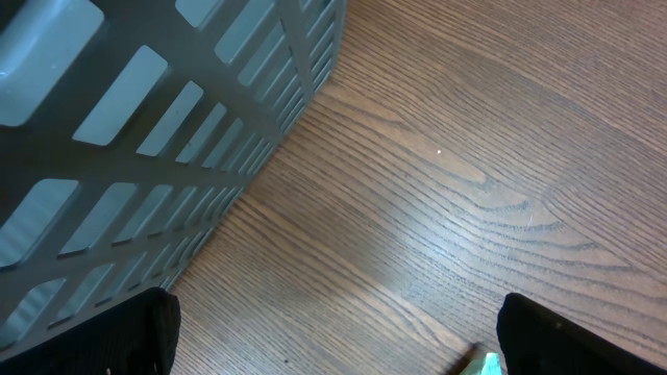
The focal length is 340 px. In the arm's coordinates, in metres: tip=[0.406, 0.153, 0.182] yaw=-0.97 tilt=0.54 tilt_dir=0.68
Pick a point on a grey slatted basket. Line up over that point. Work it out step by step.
Grey slatted basket: pixel (158, 90)
Where the gripper would land: (344, 248)
Gap right in the picture ~ -0.054 m
Gap up in the picture ~ 0.063 m
Picture right, in the arm's axes = (cos(yaw), sin(yaw)) = (cos(-0.97), sin(-0.97)) = (0.565, -0.825)
Picture up, in the arm's axes = (-sin(yaw), cos(yaw)) = (0.825, 0.565)
Move = gap right * picture right + gap up * picture up = -0.054 * (0.565, -0.825) + 0.063 * (0.825, 0.565) = (0.021, 0.080) m
Goal = tip + move = (0.406, 0.153) + (0.021, 0.080) = (0.427, 0.233) m
Distance to move = sqrt(0.021**2 + 0.080**2) = 0.083 m
Already lined up (within 0.02 m)? 0.083 >= 0.02, so no
